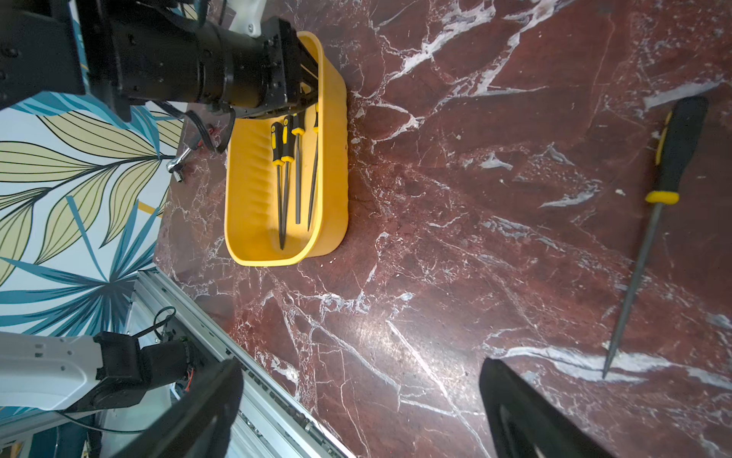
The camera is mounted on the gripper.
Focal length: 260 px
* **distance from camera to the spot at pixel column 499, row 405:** 0.084 m.
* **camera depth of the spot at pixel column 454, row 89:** 0.255 m.
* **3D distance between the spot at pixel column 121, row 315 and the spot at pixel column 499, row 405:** 0.850 m.
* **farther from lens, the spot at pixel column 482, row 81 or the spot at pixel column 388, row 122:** The spot at pixel column 388, row 122.
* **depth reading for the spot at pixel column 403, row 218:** 0.269 m.
